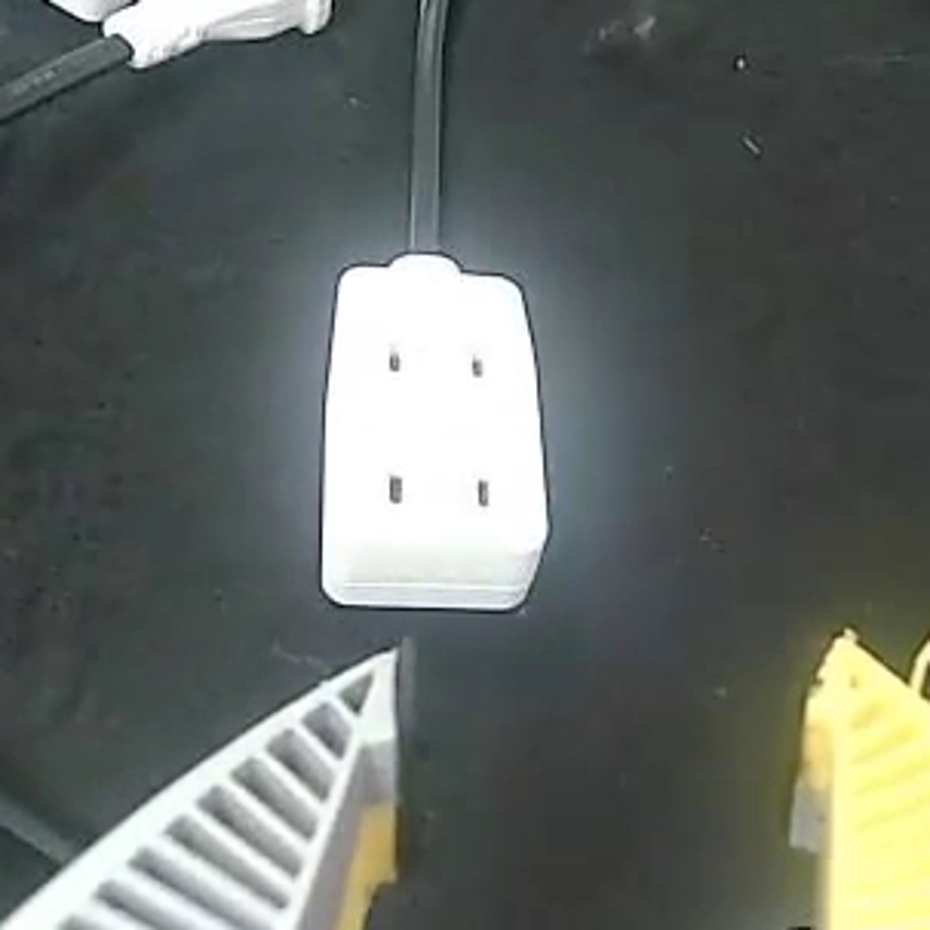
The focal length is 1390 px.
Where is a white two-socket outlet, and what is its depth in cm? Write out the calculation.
Pixel: (437, 483)
Endpoints: (326, 432), (538, 432)
Size in the image = 538 - 326 = 212 px
True size: about 3.0 cm
Distance = focal length * true size / size in the image = 1390 * 3.0 / 212 = 19.7 cm
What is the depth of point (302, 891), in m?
0.094
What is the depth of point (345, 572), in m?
0.188
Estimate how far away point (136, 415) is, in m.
0.211
